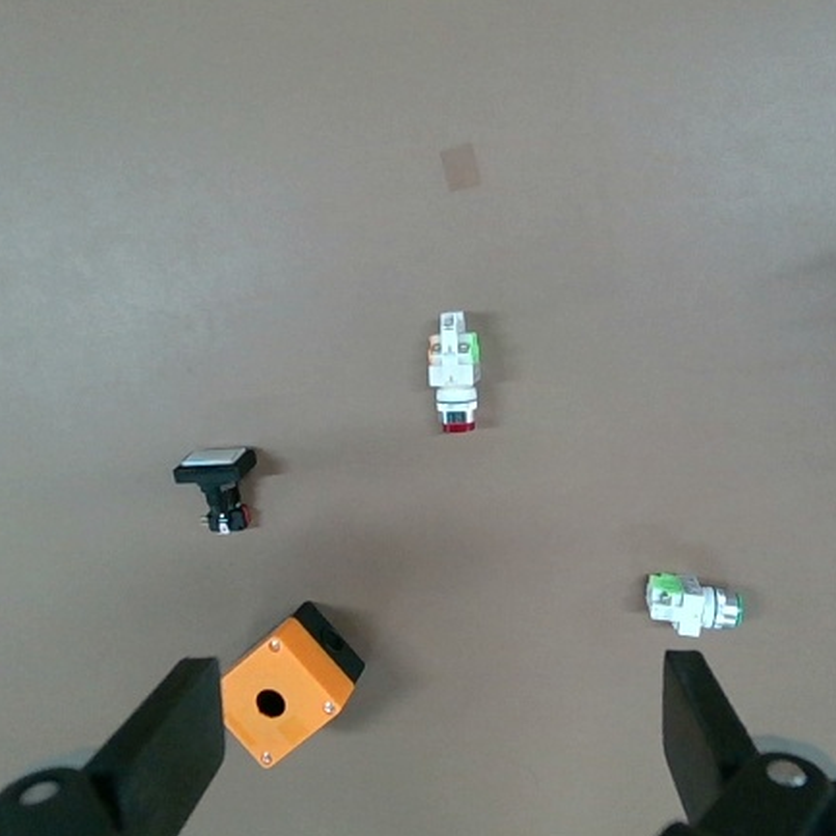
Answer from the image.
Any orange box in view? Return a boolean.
true
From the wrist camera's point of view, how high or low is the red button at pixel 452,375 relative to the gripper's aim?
up: 41 mm
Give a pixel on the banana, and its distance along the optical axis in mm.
I don't see a banana.
